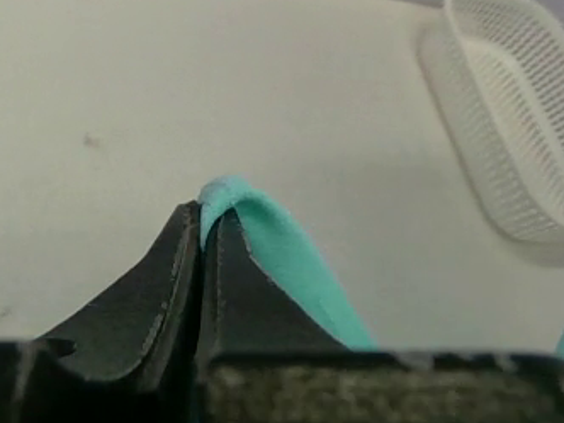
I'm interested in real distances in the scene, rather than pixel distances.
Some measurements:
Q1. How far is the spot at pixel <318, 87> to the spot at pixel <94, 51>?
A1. That's roughly 264 mm.

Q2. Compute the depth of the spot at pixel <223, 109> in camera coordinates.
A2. The camera is 684 mm from the spot at pixel <223, 109>.

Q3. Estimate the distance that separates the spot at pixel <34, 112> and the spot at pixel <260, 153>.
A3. They're about 228 mm apart.

